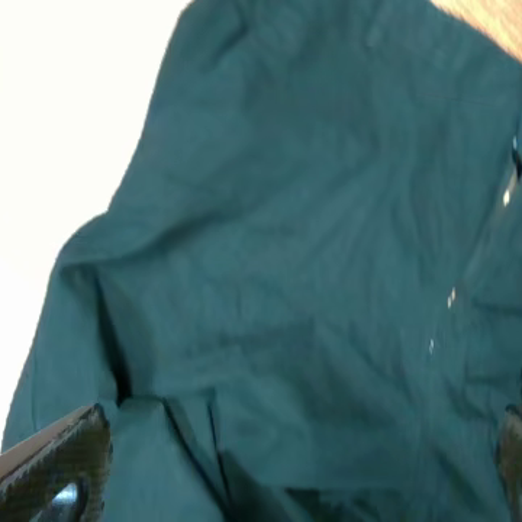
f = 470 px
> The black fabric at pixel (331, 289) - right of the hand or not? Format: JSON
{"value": true}
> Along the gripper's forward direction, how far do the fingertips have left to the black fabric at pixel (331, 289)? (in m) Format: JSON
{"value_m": 0.195}
